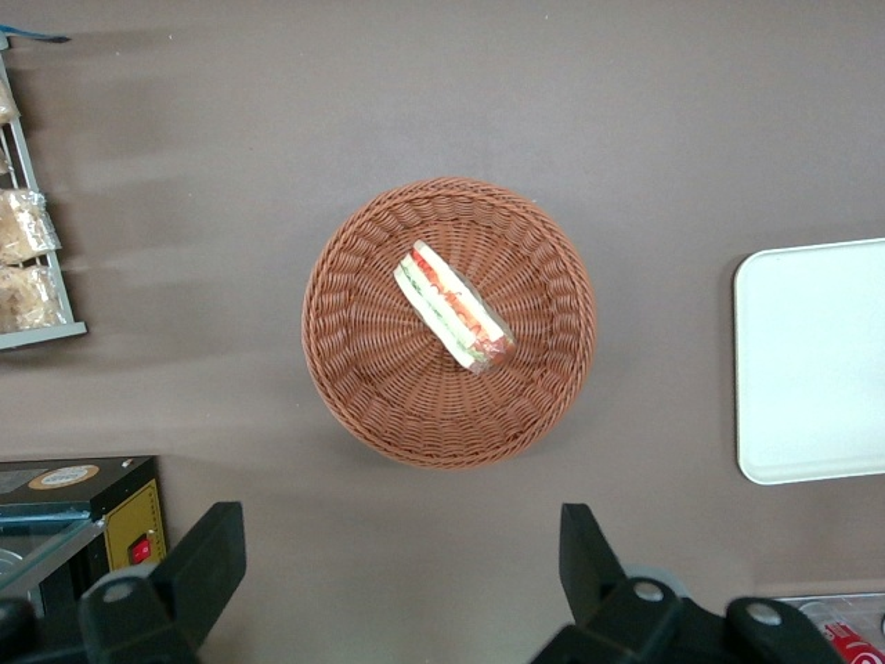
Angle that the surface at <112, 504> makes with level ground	88°
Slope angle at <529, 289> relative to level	2°
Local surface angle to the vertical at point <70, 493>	4°
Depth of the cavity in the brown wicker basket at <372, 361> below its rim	4.7 cm
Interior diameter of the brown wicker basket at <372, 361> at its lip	27.5 cm
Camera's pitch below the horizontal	82°
